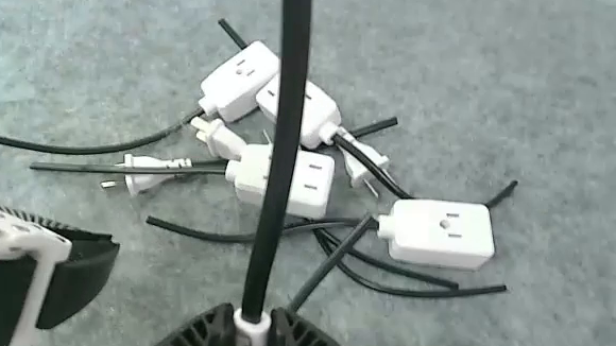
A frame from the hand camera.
**Question:** Figure out the length of the white plug at (435, 232). In centimetres, please. Leave out the unit.
**Answer:** 5.6

**Question:** Check whether the width of the white plug at (435, 232) is under 8 centimeters. Answer yes or no.
**Answer:** yes

